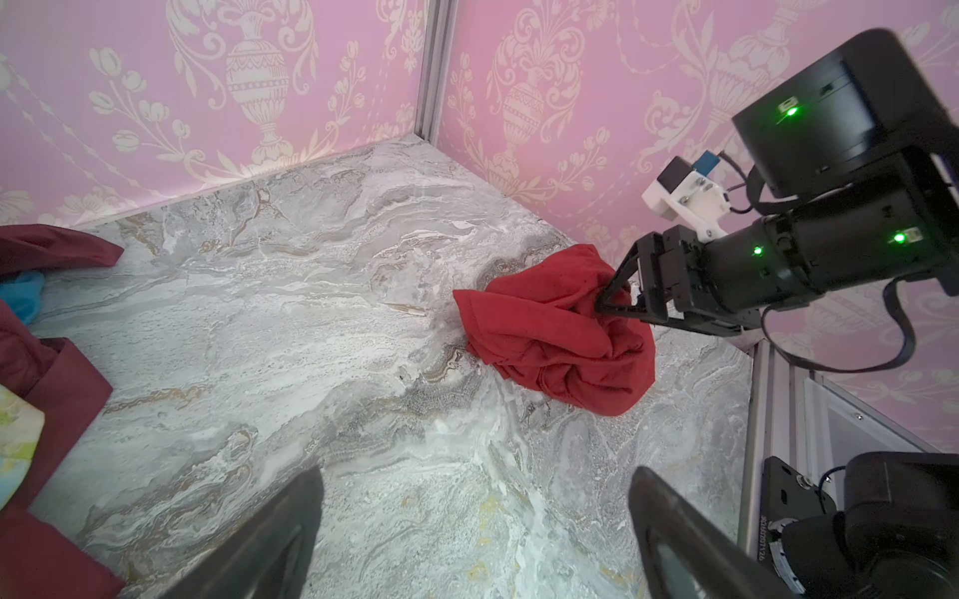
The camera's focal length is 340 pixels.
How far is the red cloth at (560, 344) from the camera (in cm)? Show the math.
Physical span ≈ 15.1 cm
Edges: (532, 267), (584, 407)
Apparent span = √((584 − 532)² + (407 − 267)²) = 149 px
Depth = focal length × physical span ÷ apparent span = 340 × 15.1 ÷ 149 = 34.5 cm
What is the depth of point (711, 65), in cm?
43.7
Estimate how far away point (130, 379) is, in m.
0.286
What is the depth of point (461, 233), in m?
0.522
